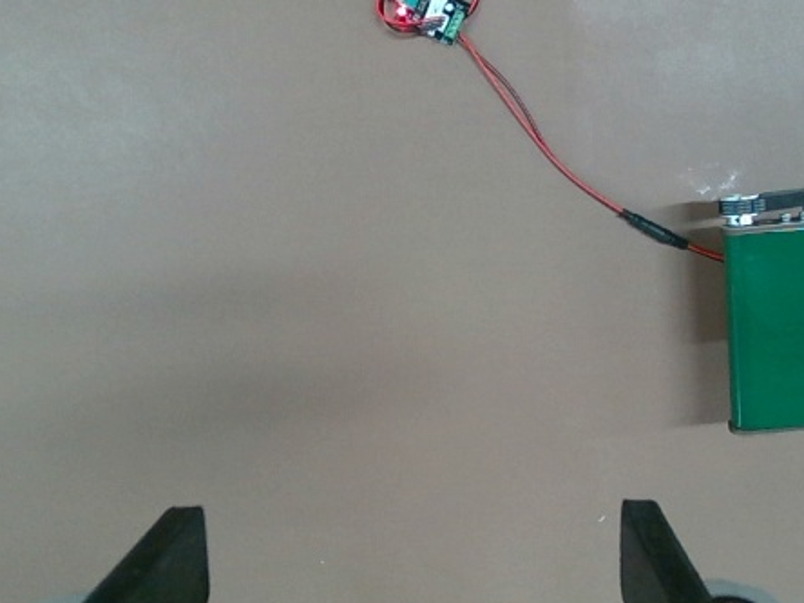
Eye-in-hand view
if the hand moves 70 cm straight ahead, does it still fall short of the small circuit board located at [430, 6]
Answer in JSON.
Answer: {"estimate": false}
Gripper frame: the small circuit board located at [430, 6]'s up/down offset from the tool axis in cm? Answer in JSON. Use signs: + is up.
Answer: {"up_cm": 22}
